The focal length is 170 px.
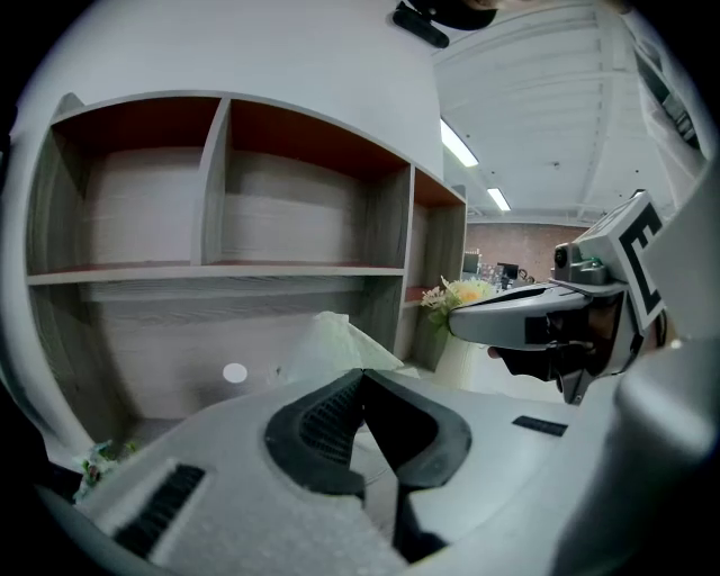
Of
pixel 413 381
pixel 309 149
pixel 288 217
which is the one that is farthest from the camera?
pixel 288 217

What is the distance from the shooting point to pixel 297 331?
0.343 m

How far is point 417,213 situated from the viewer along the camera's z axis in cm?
48.6

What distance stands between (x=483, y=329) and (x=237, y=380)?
1.386 ft

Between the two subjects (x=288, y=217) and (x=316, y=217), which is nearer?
(x=288, y=217)

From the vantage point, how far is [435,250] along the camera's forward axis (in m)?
0.504

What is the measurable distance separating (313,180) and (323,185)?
0.023 meters

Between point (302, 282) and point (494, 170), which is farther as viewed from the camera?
point (494, 170)

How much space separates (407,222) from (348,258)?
0.156 meters

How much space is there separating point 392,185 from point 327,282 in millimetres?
241

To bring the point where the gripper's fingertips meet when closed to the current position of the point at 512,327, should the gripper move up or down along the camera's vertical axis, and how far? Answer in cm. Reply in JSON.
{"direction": "up", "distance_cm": 2.6}

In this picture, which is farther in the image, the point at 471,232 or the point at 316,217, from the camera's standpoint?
the point at 471,232

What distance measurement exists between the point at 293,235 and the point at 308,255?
50mm

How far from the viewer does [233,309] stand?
10.27 inches

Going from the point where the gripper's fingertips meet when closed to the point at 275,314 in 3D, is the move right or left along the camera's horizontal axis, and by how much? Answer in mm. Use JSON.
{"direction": "left", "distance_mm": 176}

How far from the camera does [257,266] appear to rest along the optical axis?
169mm

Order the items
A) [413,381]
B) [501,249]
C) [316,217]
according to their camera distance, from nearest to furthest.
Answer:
1. [413,381]
2. [316,217]
3. [501,249]

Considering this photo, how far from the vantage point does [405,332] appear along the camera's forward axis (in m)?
0.549

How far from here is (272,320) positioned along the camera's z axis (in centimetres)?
30.7

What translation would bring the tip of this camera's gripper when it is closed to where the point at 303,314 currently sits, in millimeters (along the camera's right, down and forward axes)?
(-129, 2, 232)

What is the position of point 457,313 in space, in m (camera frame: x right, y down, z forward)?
(0.080, 0.021, 0.130)

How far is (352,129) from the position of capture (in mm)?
193

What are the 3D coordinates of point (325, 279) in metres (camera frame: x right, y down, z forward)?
(-0.073, -0.017, 0.342)

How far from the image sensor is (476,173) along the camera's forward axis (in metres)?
2.383

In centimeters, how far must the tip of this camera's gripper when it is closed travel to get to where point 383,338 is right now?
25.5

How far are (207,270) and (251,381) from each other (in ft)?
0.932

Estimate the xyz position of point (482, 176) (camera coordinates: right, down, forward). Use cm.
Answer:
(221.0, -205.7, 239.9)
